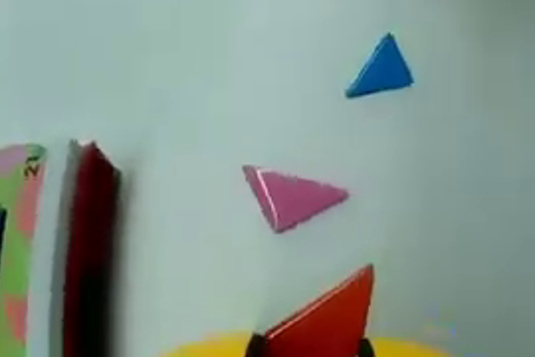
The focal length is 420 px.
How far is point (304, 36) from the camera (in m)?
0.186
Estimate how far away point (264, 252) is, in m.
0.142
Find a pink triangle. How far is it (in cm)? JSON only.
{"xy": [290, 195], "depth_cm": 15.1}
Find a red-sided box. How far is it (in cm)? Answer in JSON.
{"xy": [92, 274], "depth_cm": 13.9}
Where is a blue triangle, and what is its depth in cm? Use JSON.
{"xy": [379, 66], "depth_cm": 17.4}
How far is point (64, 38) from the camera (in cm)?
20.4
